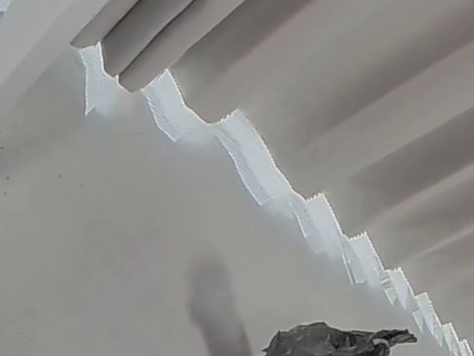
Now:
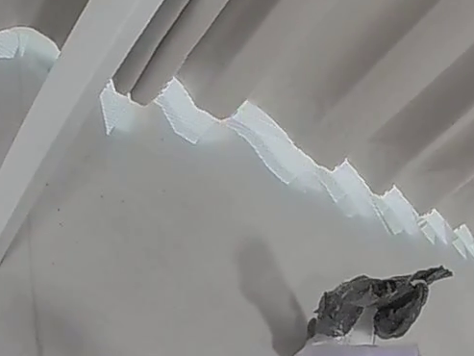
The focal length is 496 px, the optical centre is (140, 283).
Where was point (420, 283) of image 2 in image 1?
[382, 343]
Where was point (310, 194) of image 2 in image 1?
[280, 221]
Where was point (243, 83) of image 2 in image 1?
[239, 90]
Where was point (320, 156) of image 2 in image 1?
[298, 183]
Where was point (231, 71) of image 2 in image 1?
[229, 75]
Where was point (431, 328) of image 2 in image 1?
out of view
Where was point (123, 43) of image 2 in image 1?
out of view
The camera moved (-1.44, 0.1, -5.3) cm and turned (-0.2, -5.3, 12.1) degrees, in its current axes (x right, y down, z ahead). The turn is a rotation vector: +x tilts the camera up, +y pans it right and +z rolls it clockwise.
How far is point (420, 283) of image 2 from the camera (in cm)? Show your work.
In image 1: (382, 343)
Lens distortion: too large to triangulate
Estimated depth ≈ 51.0 cm
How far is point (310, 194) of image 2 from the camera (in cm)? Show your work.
In image 1: (280, 221)
Lens distortion: too large to triangulate
Estimated depth ≈ 85.4 cm
